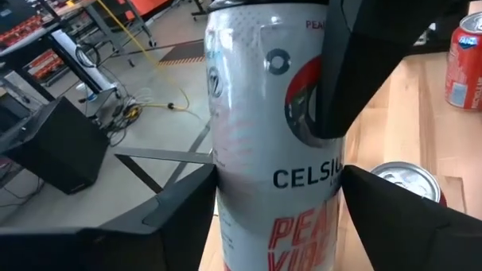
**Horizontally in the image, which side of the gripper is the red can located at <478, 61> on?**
right

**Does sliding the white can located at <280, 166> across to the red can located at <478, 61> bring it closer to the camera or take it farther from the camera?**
farther

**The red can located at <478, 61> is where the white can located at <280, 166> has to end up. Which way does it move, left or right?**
right

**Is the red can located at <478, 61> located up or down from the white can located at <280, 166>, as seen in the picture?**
up

